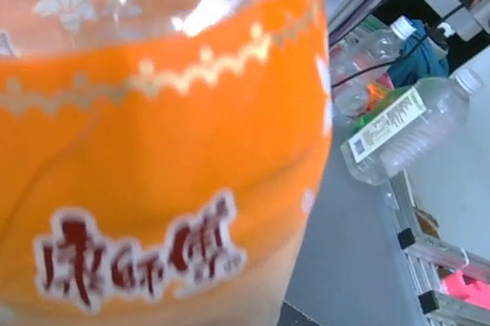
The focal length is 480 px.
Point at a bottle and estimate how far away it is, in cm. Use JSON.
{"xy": [421, 113], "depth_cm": 71.9}
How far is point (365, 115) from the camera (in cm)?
90.5
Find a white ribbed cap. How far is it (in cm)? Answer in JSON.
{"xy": [465, 76], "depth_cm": 71.3}
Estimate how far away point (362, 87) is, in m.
0.881
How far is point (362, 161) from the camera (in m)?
0.800
